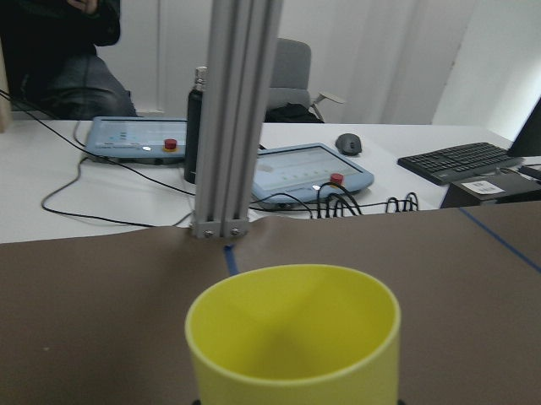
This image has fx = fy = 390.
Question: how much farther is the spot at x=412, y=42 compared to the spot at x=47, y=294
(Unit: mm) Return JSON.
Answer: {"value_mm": 1649}

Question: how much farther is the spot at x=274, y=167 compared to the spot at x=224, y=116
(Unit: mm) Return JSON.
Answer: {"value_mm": 436}

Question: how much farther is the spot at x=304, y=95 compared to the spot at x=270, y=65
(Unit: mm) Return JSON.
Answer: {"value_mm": 1622}

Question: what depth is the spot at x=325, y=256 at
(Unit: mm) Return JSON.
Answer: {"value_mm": 474}

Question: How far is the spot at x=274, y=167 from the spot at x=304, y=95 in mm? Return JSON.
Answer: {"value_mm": 1275}

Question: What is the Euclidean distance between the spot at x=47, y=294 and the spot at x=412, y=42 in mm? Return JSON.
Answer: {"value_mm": 2108}

